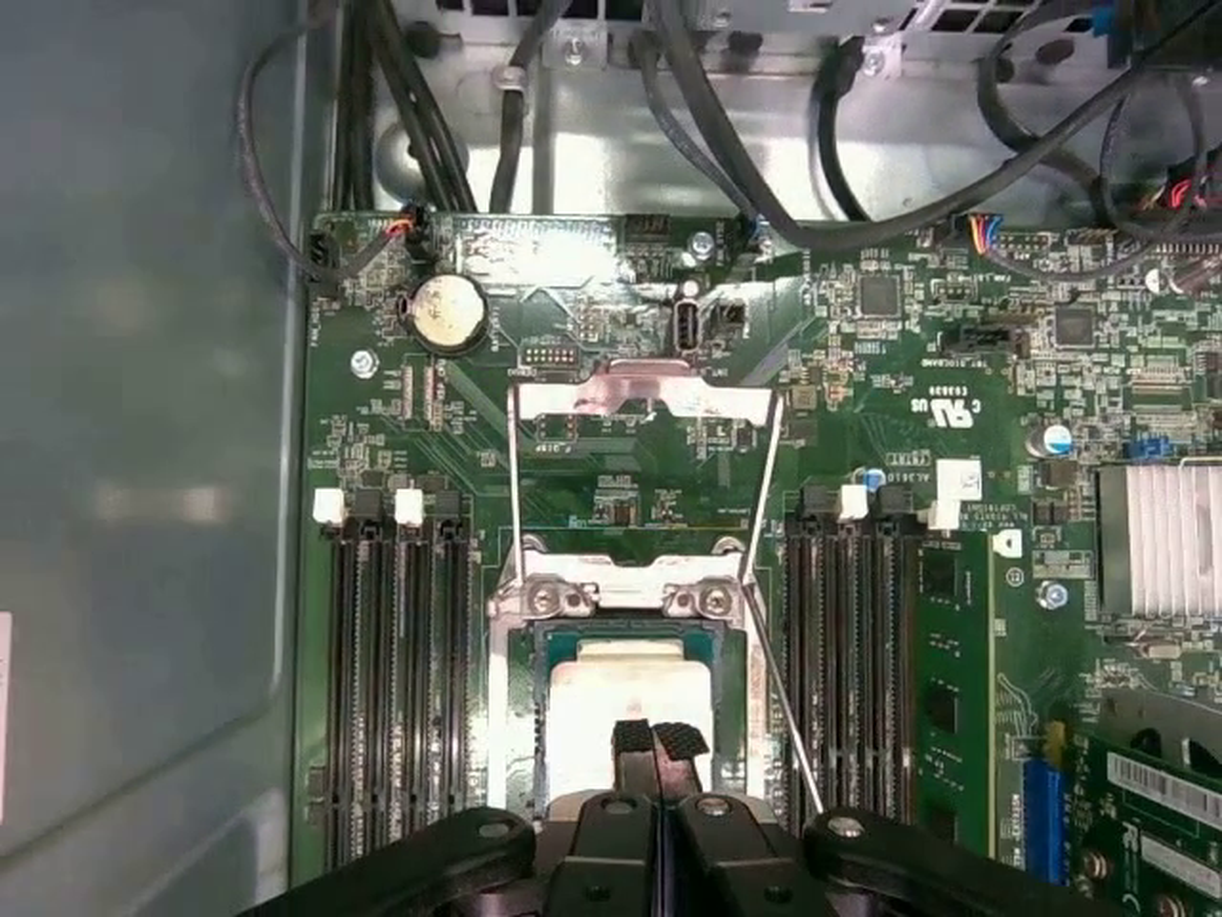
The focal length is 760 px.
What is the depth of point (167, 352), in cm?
14.5
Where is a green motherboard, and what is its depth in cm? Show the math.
Pixel: (631, 434)
Edges: (302, 548), (1116, 548)
Size in pixels = 1116 − 302 = 814 px
True size ≈ 22.7 cm
Distance = focal length × true size ÷ size in pixels = 760 × 22.7 ÷ 814 = 21.2 cm
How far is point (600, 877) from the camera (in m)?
0.089
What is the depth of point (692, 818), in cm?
10.5
